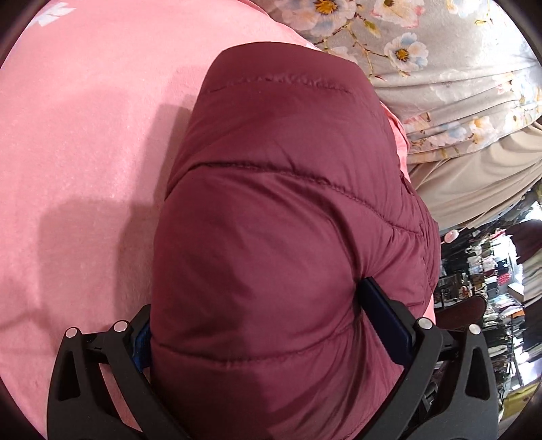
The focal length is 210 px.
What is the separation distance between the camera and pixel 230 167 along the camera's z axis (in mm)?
69

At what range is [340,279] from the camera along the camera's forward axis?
0.08 metres

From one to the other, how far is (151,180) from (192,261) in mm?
74

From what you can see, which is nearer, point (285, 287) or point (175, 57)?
point (285, 287)

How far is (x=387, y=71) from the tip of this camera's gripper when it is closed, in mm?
755

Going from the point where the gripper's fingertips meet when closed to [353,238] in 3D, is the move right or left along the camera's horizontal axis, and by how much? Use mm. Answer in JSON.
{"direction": "right", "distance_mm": 35}

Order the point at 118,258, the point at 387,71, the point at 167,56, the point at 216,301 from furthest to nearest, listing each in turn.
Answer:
the point at 387,71
the point at 167,56
the point at 118,258
the point at 216,301

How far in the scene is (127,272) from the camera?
0.282 ft

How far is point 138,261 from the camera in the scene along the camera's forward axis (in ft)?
0.30

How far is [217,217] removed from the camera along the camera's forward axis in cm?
6.5

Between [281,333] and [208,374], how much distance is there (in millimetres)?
30

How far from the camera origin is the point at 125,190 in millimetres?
97

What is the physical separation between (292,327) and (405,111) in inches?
34.70

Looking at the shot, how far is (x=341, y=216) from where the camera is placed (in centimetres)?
7.7

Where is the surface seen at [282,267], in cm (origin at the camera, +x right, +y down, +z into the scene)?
(0.4, 1.6, 6.6)

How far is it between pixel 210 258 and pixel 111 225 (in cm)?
7.0

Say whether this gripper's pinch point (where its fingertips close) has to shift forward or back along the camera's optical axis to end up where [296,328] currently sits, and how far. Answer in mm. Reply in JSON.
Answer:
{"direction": "back", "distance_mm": 64}

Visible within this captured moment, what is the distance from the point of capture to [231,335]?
2.28 inches

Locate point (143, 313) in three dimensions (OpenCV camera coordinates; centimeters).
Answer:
(-5.8, 4.3, 7.4)

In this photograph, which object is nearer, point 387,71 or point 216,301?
point 216,301

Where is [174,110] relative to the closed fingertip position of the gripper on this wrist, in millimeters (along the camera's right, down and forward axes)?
(-76, -121, 5)

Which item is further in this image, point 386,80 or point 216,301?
point 386,80

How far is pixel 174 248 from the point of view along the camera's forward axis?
0.226 ft

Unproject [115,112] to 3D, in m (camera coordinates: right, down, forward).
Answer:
(-0.109, -0.076, 0.101)

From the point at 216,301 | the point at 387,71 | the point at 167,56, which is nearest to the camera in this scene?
the point at 216,301

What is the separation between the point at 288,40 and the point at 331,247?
1.775ft

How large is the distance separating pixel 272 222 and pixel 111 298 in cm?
8.9
